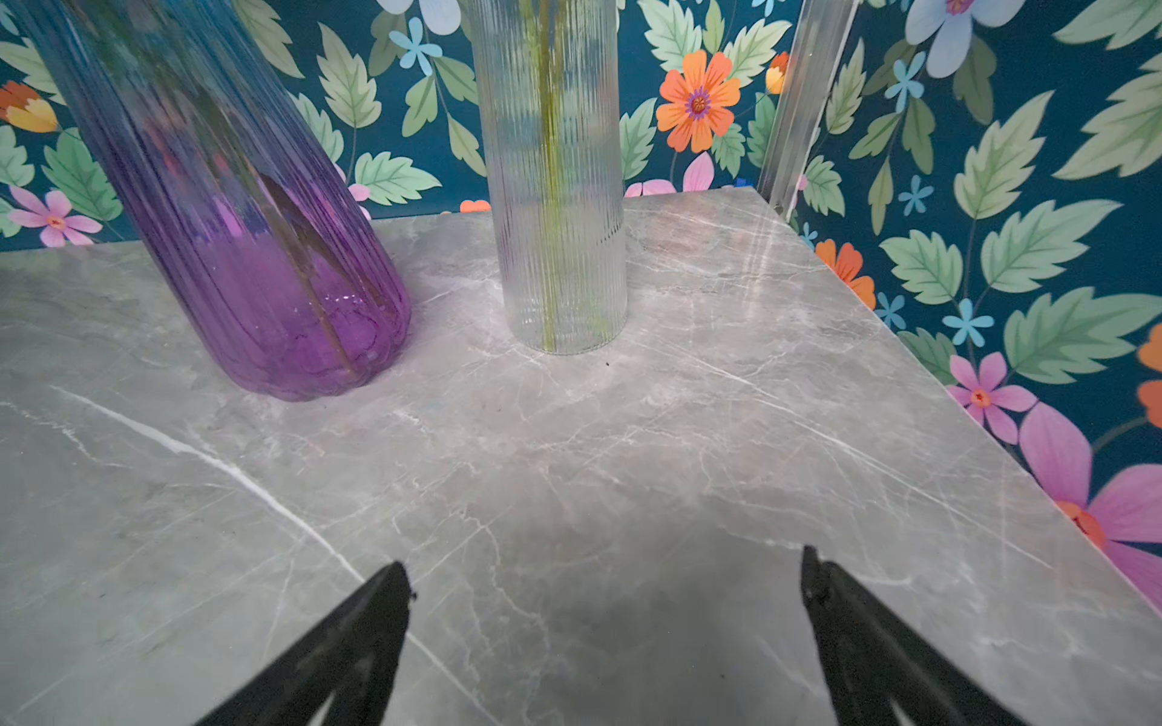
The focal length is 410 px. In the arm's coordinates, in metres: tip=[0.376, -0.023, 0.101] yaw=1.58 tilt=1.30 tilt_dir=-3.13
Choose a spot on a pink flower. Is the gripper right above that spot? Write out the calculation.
Pink flower: at (982, 397)
Spot straight below the gripper: (607, 680)
Offset right in the image: about 0.269 m
Offset up in the image: about 0.159 m
Image right, in the arm's axes = (cos(yaw), sin(yaw)) = (cos(1.58), sin(1.58)) = (-0.009, 1.000)
Image up, in the arm's axes = (-sin(yaw), cos(yaw)) = (-1.000, -0.009)
Move = offset right * image right + offset up * image up = 0.269 * (-0.009, 1.000) + 0.159 * (-1.000, -0.009) = (-0.161, 0.268) m
New position = tip + move = (0.376, -0.023) + (-0.161, 0.268) = (0.215, 0.245) m
Length of the move = sqrt((-0.161)^2 + 0.268^2) = 0.313 m
Lined up (within 0.02 m)? 0.313 >= 0.02, so no
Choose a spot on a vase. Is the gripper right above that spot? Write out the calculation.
Vase: at (272, 261)
Spot straight below the gripper: (607, 680)
Offset right in the image: about -0.164 m
Offset up in the image: about 0.143 m
Image right, in the arm's axes = (cos(yaw), sin(yaw)) = (cos(1.58), sin(1.58)) = (-0.009, 1.000)
Image up, in the arm's axes = (-sin(yaw), cos(yaw)) = (-1.000, -0.009)
Move = offset right * image right + offset up * image up = -0.164 * (-0.009, 1.000) + 0.143 * (-1.000, -0.009) = (-0.142, -0.165) m
New position = tip + move = (0.376, -0.023) + (-0.142, -0.165) = (0.234, -0.188) m
Length of the move = sqrt((-0.142)^2 + (-0.165)^2) = 0.218 m
Lined up (within 0.02 m)? 0.218 >= 0.02, so no
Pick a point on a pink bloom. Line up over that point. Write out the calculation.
Pink bloom: at (1059, 447)
Spot straight below the gripper: (607, 680)
Offset right in the image: about 0.280 m
Offset up in the image: about 0.110 m
Image right, in the arm's axes = (cos(yaw), sin(yaw)) = (cos(1.58), sin(1.58)) = (-0.009, 1.000)
Image up, in the arm's axes = (-sin(yaw), cos(yaw)) = (-1.000, -0.009)
Move = offset right * image right + offset up * image up = 0.280 * (-0.009, 1.000) + 0.110 * (-1.000, -0.009) = (-0.113, 0.279) m
New position = tip + move = (0.376, -0.023) + (-0.113, 0.279) = (0.263, 0.256) m
Length of the move = sqrt((-0.113)^2 + 0.279^2) = 0.301 m
Lined up already (within 0.02 m)? 0.301 >= 0.02, so no
